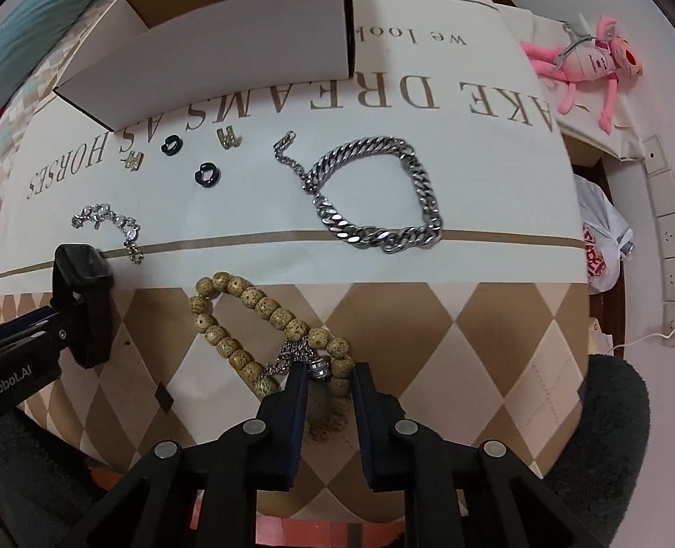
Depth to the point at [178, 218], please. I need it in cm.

13.9 centimeters.

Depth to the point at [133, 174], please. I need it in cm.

14.6 centimeters.

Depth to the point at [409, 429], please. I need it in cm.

7.1 centimeters.

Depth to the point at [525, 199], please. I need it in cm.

13.0 centimeters.

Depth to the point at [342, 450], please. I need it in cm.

12.2 centimeters.

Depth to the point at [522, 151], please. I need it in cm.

13.3 centimeters.

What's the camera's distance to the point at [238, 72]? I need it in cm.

13.1 centimeters.

